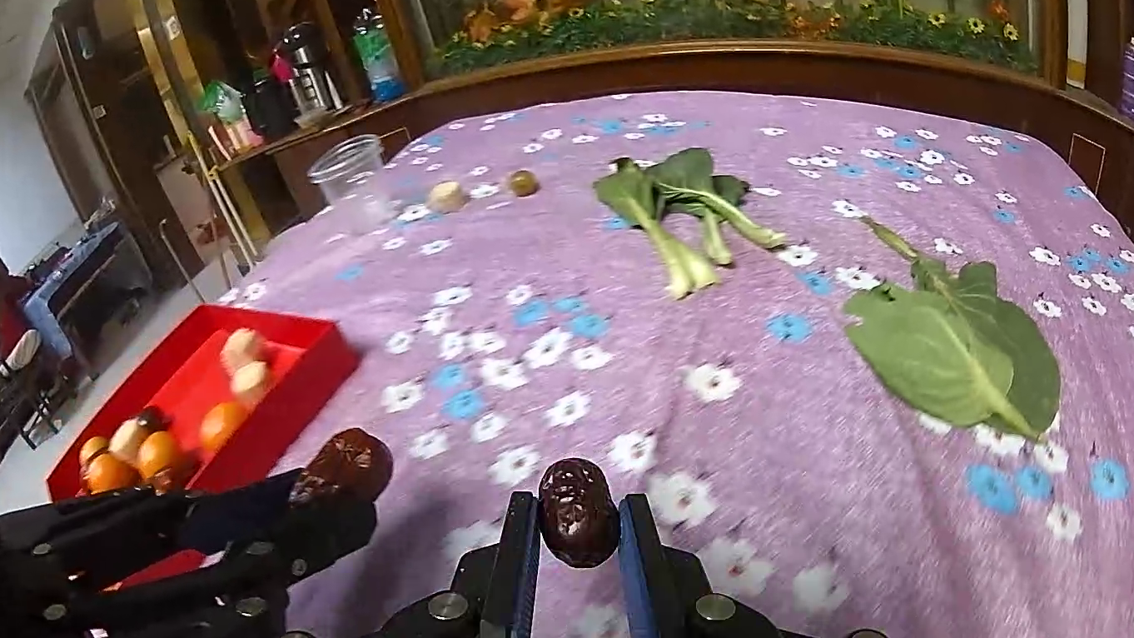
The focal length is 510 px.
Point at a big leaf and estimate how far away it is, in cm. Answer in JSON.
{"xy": [914, 343], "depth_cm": 20.5}
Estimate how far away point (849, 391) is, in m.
0.209
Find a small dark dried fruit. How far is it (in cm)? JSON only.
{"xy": [581, 523], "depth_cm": 11.3}
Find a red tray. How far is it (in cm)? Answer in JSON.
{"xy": [309, 358], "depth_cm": 27.2}
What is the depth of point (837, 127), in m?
0.439
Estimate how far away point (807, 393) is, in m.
0.216
